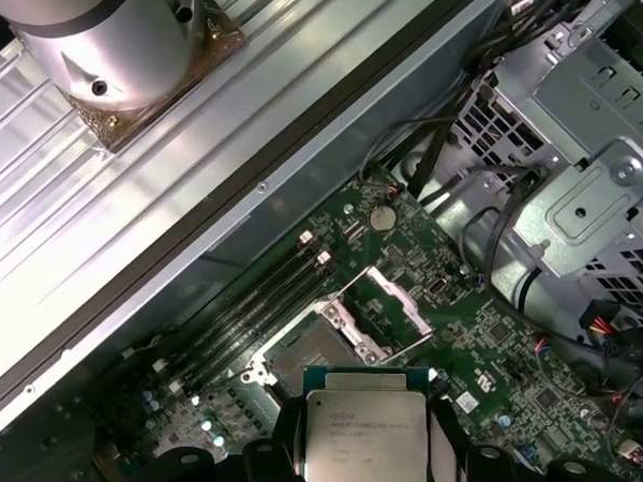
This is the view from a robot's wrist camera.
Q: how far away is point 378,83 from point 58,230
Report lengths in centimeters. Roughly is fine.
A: 32cm
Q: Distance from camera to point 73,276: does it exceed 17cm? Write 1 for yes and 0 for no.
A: 1
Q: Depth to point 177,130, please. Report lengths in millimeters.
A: 376mm
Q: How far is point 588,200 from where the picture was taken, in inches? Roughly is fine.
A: 10in
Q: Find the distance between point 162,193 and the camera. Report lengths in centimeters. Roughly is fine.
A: 37cm
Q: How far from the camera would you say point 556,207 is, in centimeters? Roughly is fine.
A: 25cm
